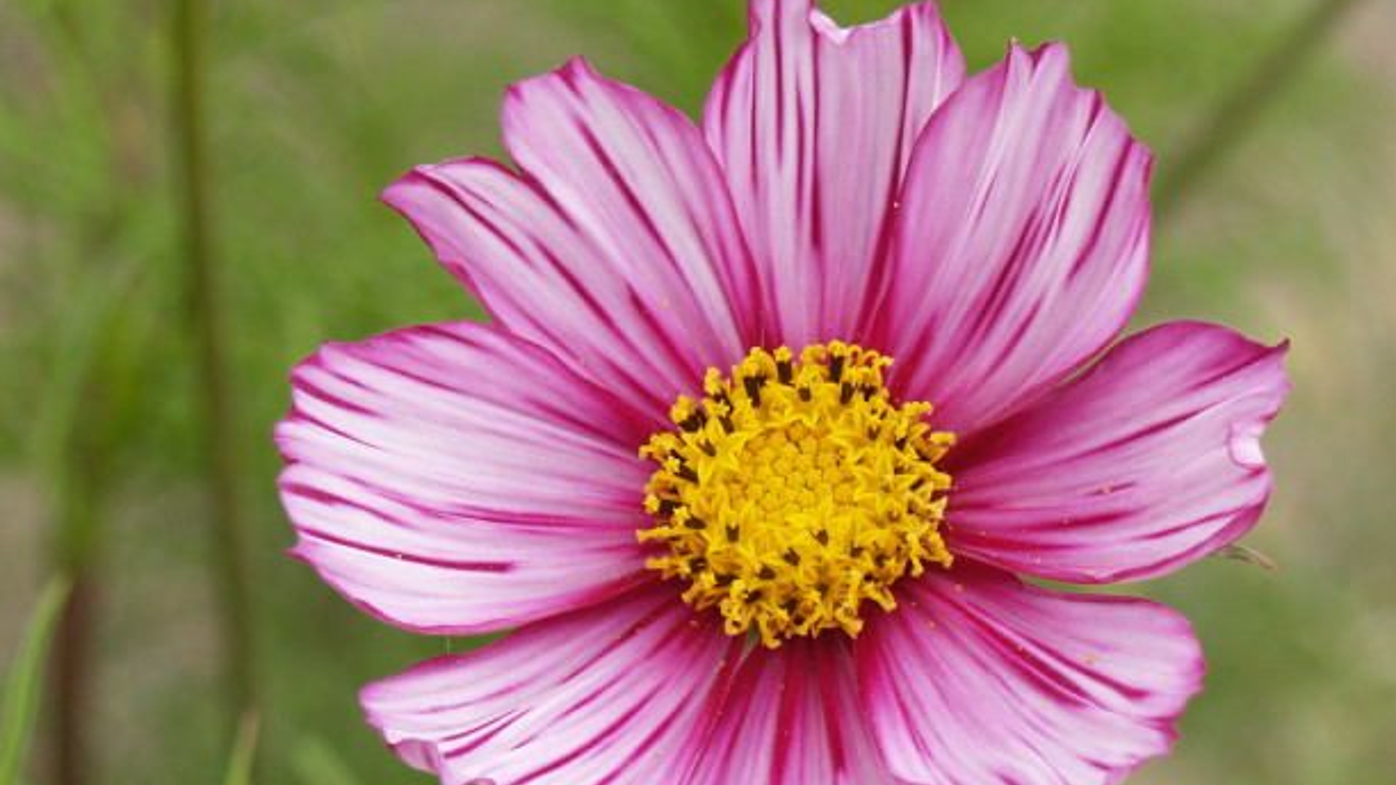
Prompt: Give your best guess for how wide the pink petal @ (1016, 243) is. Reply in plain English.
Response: To fit around the pink petal @ (1016, 243), the fingers should spread 16 millimeters.

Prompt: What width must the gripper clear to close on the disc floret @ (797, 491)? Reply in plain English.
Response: The real width of the disc floret @ (797, 491) is roughly 20 millimeters.

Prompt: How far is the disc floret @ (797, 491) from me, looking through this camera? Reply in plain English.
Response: The z-distance from the camera to the disc floret @ (797, 491) is 204 millimeters.

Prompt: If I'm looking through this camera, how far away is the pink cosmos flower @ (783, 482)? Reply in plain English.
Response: The depth of the pink cosmos flower @ (783, 482) is 204 millimeters.

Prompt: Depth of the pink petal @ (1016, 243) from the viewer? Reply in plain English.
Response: From the lens, the pink petal @ (1016, 243) is about 195 millimeters away.

